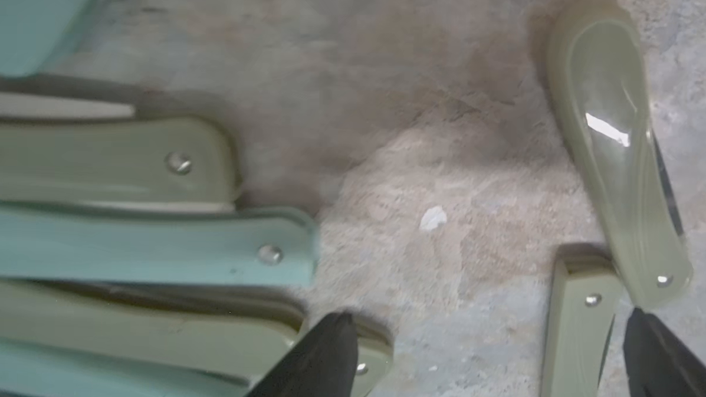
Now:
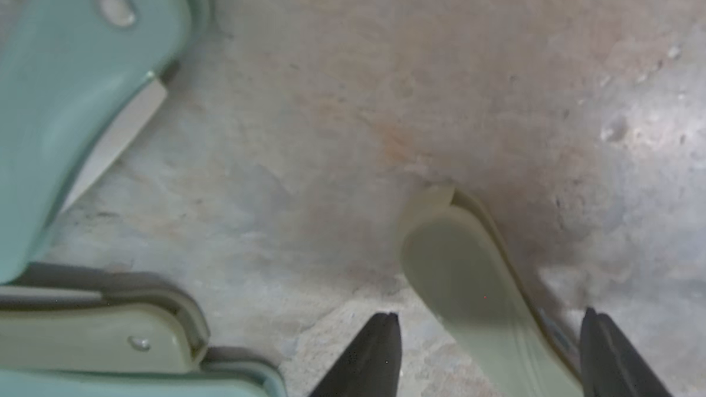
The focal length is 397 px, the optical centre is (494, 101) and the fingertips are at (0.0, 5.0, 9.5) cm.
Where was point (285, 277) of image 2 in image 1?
[346, 99]
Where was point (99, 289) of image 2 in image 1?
[132, 104]
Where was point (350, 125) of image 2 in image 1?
out of view
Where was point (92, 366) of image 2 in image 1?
[108, 198]
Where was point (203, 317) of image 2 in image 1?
[245, 149]
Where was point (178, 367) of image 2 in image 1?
[215, 199]
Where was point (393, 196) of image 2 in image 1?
[476, 2]
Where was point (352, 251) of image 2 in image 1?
[423, 67]
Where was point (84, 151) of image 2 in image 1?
out of view
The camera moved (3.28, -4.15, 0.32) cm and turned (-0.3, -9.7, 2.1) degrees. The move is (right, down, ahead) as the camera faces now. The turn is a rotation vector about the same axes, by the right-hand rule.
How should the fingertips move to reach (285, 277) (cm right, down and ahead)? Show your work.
Match in image 1: (346, 99)
Lens distortion: small
Without the rotation = (346, 99) rotated by (0.3, 9.7, -2.1) degrees = (419, 101)
Parallax in y = 101 − 277 = -176 px
Pixels from centre = 101 − 101 = 0 px
Depth = (focal length × move down − pixels from centre × move ahead) / parallax = (397 × (-4.15) − 0 × 0.32) / (-176) = (-1647.55 − 0) / (-176) = -1647.55 / (-176) = 9.4 cm
Right of the camera ≈ -4.9 cm
Down from the camera ≈ 3.9 cm
From the fingertips = (right, down, depth) − fingertips = (-4.9, 3.9, 9.4) − (0.0, 5.0, 9.5) = (-4.9, -1.1, -0.1) cm
Would the fingertips close on that exact spot? maybe
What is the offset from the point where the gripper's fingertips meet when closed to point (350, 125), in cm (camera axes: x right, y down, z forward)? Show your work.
Match in image 1: out of view, so can't triangulate
Depth by eye ≈ 8.0 cm
Right of the camera = (x − centre x) × depth / focal length = (350 − 494) × 8.0 / 397 = -2.9 cm
Down from the camera = (y − centre y) × depth / focal length = (125 − 101) × 8.0 / 397 = 0.5 cm
From the fingertips = (right, down, depth) − fingertips = (-2.9, 0.5, 8.0) − (0.0, 5.0, 9.5) = (-2.9, -4.5, -1.5) cm
Would the fingertips close on that exact spot? no
